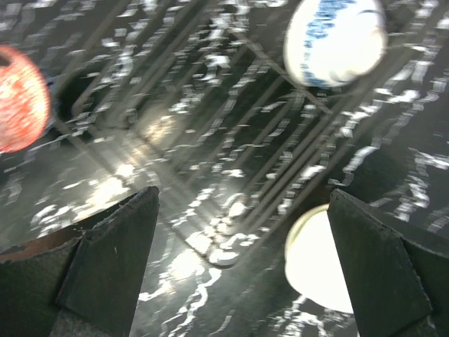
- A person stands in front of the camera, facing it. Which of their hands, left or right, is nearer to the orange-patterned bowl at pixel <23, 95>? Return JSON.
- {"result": "right"}
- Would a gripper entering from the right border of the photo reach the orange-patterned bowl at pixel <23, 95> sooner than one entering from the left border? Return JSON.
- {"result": "no"}
